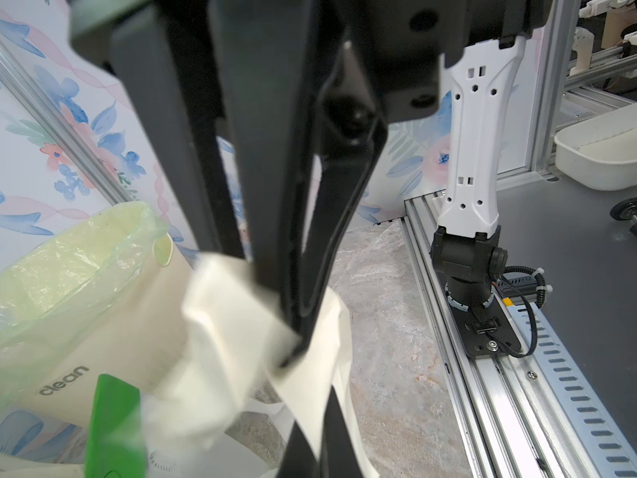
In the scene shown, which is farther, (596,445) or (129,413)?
(596,445)

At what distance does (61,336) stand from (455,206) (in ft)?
1.454

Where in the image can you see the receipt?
(232, 332)

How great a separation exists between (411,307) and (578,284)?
0.248 m

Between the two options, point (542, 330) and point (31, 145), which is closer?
point (542, 330)

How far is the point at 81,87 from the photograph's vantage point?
0.582 metres

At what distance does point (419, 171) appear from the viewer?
657 millimetres

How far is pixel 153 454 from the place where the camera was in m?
0.171

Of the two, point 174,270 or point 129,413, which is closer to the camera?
point 129,413

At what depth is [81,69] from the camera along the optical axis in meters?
0.562

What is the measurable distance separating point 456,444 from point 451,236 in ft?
0.790

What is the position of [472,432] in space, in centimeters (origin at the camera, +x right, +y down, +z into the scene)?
(19.0, 22.4, 32.4)

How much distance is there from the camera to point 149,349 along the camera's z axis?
32.7 cm

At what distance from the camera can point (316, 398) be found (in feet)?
0.254

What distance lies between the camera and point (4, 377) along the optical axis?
0.248 metres

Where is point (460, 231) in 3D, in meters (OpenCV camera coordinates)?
(0.183, -0.009, 0.342)

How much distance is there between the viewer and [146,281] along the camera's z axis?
12.20 inches

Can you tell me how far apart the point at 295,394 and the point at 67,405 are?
0.384m
